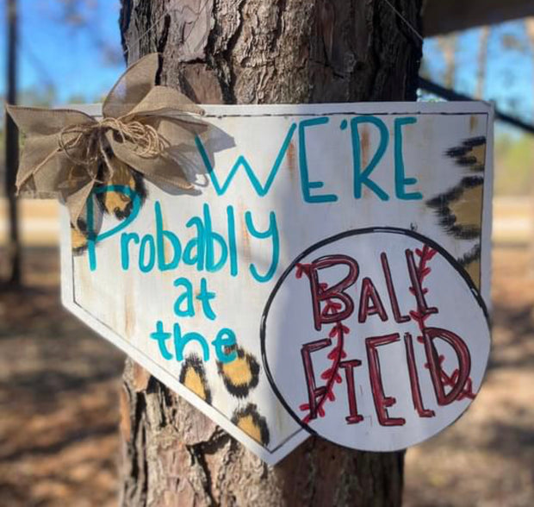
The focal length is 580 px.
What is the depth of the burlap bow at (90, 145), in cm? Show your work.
Edge pixels: (16, 182), (207, 123)
True size ≈ 27.6 cm
Size in pixels = √((207 − 16)² + (182 − 123)²) = 200 px
Depth = focal length × true size ÷ size in pixels = 580 × 27.6 ÷ 200 = 80.0 cm
